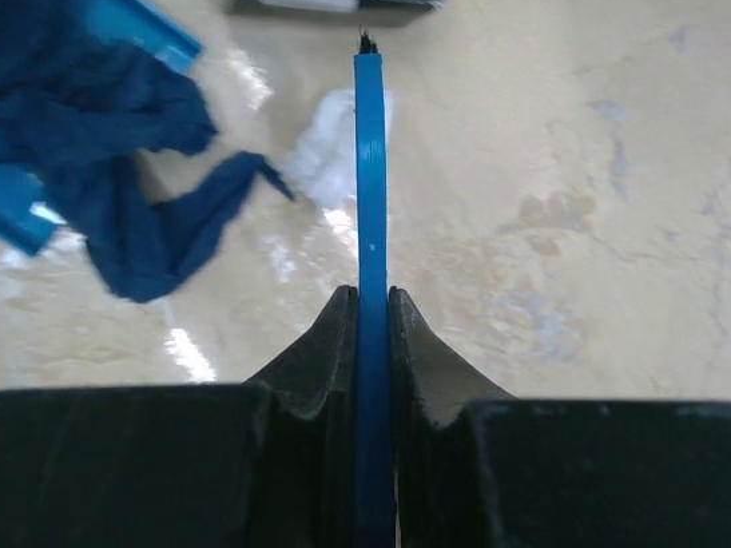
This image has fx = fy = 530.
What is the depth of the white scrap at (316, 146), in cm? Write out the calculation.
Actual size ~ 5.2 cm
Endpoints: (316, 110), (318, 206)
Size in the image = sqrt((318 - 316)**2 + (206 - 110)**2) = 96 px
Distance from the camera = focal length * actual size / size in the image = 530 * 5.2 / 96 = 28.7 cm
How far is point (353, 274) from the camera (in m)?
0.306
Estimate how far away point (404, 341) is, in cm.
10.2
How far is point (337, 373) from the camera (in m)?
0.086
